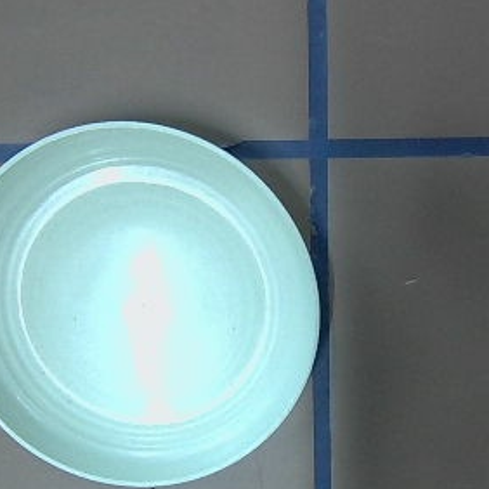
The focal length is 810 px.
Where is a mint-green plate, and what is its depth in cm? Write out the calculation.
Location: (132, 293)
Endpoints: (87, 125), (176, 482)
Apparent size = sqrt((176 - 87)^2 + (482 - 125)^2) = 368 px
Actual size: about 19.7 cm
Distance = focal length * actual size / apparent size = 810 * 19.7 / 368 = 43.4 cm
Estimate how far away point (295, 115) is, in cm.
43.0
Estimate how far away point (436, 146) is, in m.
0.43
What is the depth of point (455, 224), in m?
0.45
